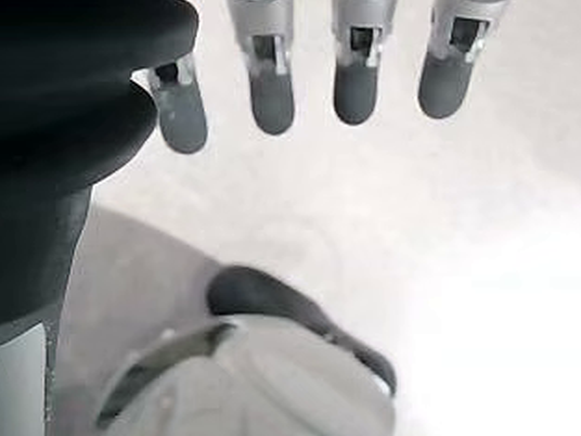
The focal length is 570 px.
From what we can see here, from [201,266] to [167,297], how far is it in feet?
0.138

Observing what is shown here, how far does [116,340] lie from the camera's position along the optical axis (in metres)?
0.533

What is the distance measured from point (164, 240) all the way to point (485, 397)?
321 mm

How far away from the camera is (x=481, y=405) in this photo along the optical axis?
49.9cm

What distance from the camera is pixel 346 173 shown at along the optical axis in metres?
0.519

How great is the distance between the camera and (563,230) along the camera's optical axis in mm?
498

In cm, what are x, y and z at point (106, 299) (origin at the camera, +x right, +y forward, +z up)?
(-16.8, 53.5, -7.5)

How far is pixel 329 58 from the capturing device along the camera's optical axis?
1.720 feet

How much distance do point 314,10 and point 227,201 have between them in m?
0.196

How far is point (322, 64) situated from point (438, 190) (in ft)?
0.521

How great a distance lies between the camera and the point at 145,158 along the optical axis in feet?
1.757

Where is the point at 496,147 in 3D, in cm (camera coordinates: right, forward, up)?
(18.7, 50.6, 6.4)

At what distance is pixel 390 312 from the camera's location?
20.09 inches

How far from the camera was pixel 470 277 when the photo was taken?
1.655ft

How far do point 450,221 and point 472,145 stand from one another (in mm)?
72

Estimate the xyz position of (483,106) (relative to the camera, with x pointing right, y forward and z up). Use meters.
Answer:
(0.176, 0.509, 0.101)

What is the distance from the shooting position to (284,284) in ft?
1.696

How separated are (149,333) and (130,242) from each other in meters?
0.085
